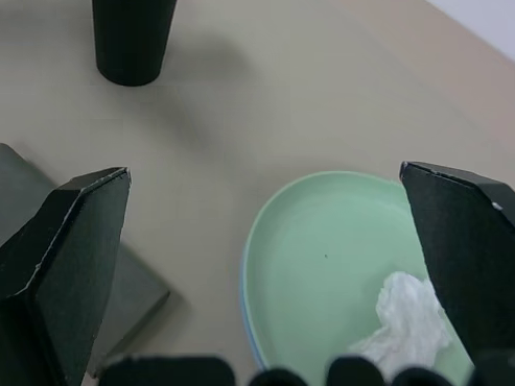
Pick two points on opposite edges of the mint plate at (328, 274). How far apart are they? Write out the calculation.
Physical size: about 10.5 cm
Edges: (262, 209), (379, 324)
Size in the image = sqrt((379 - 262)^2 + (324 - 209)^2) = 164 px
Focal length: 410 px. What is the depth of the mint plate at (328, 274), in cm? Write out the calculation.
Distance from the camera = focal length * physical size / size in the image = 410 * 10.5 / 164 = 26.2 cm
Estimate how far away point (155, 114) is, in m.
0.352
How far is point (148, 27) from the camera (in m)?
0.327
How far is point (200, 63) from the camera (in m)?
0.409
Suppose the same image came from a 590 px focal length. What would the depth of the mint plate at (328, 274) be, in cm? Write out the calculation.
Distance from the camera = focal length * physical size / size in the image = 590 * 10.5 / 164 = 37.8 cm
